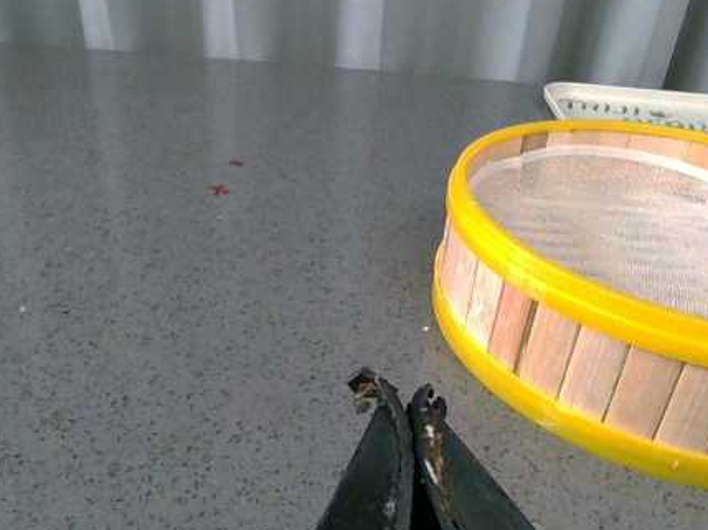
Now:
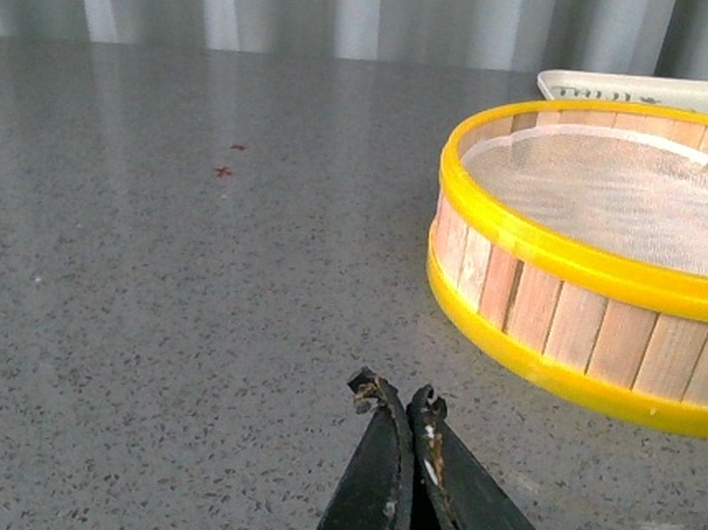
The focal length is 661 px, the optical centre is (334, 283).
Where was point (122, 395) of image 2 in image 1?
[108, 441]
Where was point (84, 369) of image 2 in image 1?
[68, 411]
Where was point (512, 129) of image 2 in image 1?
[521, 150]
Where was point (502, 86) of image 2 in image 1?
[508, 99]
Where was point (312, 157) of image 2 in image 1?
[312, 174]
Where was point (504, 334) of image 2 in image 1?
[515, 376]
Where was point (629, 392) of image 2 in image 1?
[650, 443]
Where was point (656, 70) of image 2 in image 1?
[665, 80]
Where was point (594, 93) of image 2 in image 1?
[603, 106]
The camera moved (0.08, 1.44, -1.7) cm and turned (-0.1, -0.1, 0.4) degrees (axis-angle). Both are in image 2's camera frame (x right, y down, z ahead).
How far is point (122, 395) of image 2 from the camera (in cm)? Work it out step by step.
Same point in image 1: (108, 441)
Lens distortion: small
Corrected for the turn = (108, 441) rotated by (0.1, 0.1, -0.4) degrees = (110, 441)
Parallax in y = 441 - 395 = 46 px
Pixels from centre = 441 - 283 = 158 px
Depth = (focal length · move down - pixels from centre · move ahead) / parallax = (661 · 1.44 - 158 · (-1.7)) / 46 = (951.84 - (-268.6)) / 46 = 1220.44 / 46 = 26.5 cm
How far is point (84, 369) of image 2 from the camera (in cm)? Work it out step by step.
Same point in image 1: (68, 411)
Lens distortion: small
Corrected for the turn = (68, 411) rotated by (0.1, 0.1, -0.4) degrees = (70, 412)
Parallax in y = 412 - 369 = 43 px
Pixels from centre = 412 - 283 = 129 px
Depth = (focal length · move down - pixels from centre · move ahead) / parallax = (661 · 1.44 - 129 · (-1.7)) / 43 = (951.84 - (-219.3)) / 43 = 1171.14 / 43 = 27.2 cm
